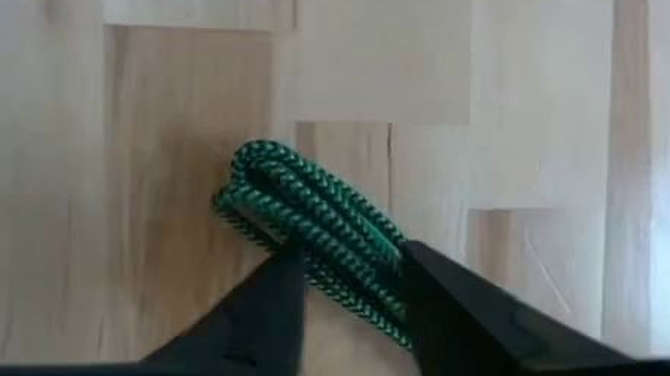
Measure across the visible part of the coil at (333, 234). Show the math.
True size ≈ 2.0 cm
Endpoints: (307, 272), (362, 196)
Size in the image = √((362 − 307)² + (272 − 196)²) = 94 px
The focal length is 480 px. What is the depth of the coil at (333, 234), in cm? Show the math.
Depth = focal length × true size ÷ size in the image = 480 × 2.0 ÷ 94 = 10.2 cm
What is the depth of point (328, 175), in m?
0.102
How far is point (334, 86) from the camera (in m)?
0.114
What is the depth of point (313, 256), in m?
0.101
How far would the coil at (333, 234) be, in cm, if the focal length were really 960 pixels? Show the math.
Depth = focal length × true size ÷ size in the image = 960 × 2.0 ÷ 94 = 20.4 cm
